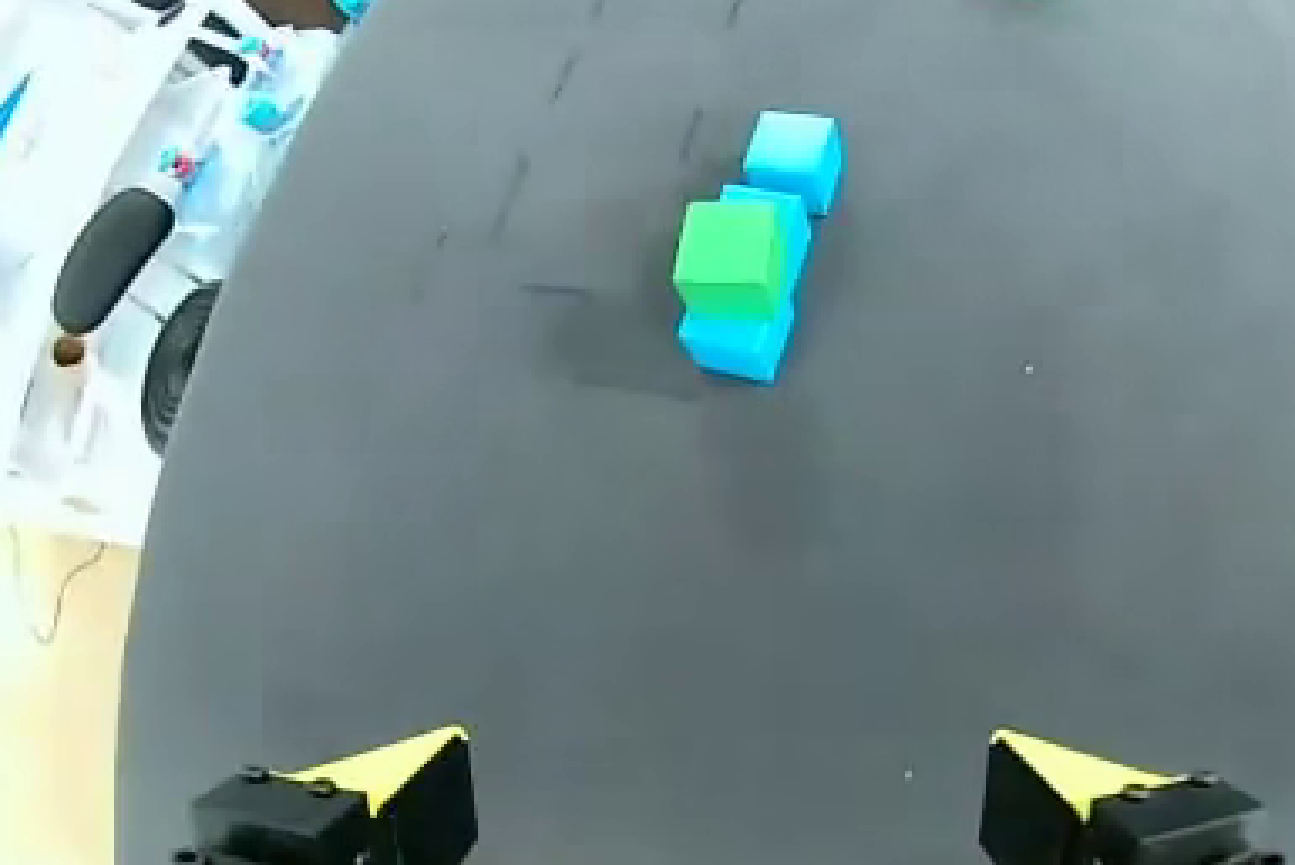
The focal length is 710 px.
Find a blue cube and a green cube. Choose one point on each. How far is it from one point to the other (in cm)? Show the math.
Blue cube: pixel (795, 156), depth ≈ 24.6 cm
Green cube: pixel (728, 274), depth ≈ 21.0 cm
Offset in the image plane ≈ 6.4 cm
Depth offset = 24.6 - 21.0 = 3.6 cm
Total distance = √(offset in the image plane² + depth offset²) = √(6.4² + 3.6²) = 7.3 cm
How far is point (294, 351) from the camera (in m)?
0.325
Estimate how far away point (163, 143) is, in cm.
109.9
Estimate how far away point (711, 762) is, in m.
0.239
